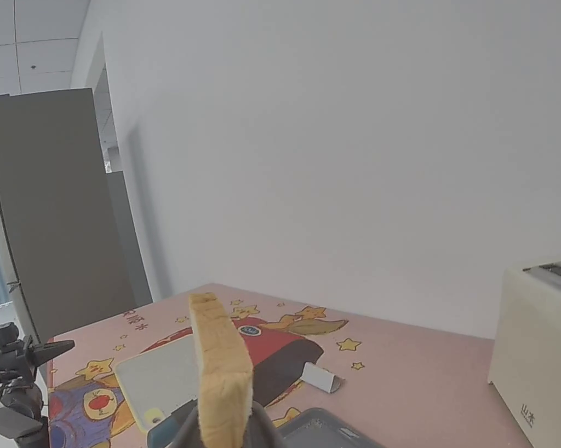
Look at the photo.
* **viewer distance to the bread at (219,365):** 65mm.
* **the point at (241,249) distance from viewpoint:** 844mm.
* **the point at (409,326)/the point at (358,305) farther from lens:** The point at (358,305).
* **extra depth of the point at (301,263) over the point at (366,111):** 180mm.
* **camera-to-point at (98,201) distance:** 1044mm.
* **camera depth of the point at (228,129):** 784mm.
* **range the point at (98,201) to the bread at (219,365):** 1235mm.
